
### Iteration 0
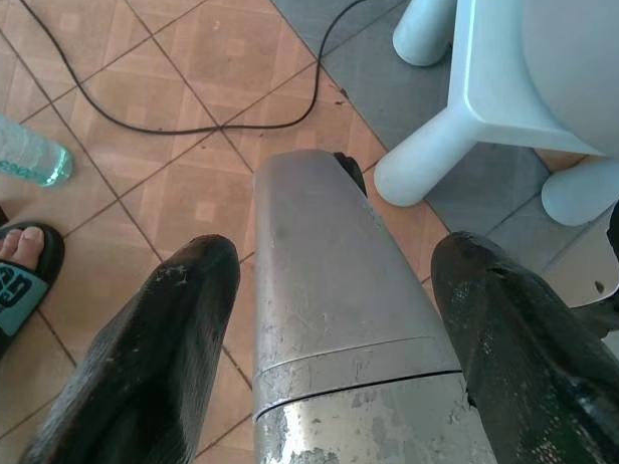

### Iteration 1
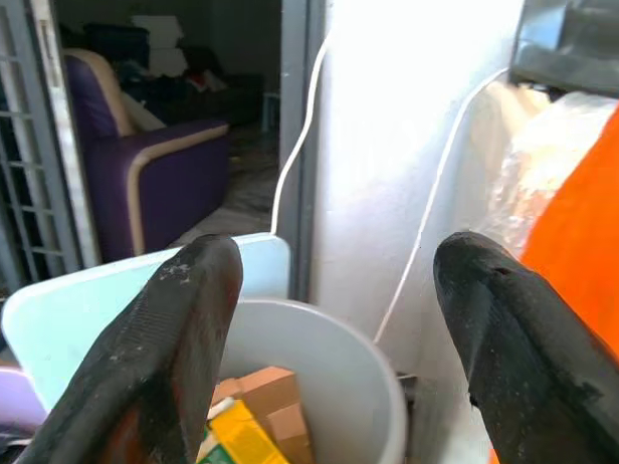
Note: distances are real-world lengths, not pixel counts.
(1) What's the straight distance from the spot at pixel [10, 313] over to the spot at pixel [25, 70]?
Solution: 858 millimeters
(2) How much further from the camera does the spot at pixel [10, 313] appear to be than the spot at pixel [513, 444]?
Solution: 387 millimeters
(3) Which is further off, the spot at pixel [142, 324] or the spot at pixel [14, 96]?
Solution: the spot at pixel [14, 96]
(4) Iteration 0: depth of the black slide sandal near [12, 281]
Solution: 584 millimeters
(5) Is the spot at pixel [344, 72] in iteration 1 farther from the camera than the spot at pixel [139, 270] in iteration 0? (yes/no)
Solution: yes
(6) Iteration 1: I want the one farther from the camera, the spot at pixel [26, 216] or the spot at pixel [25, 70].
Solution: the spot at pixel [26, 216]
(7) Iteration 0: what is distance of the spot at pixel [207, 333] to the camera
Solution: 75 millimeters
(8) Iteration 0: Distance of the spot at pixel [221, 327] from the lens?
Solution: 94 millimeters
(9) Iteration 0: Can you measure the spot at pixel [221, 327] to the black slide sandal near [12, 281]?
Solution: 639 millimeters
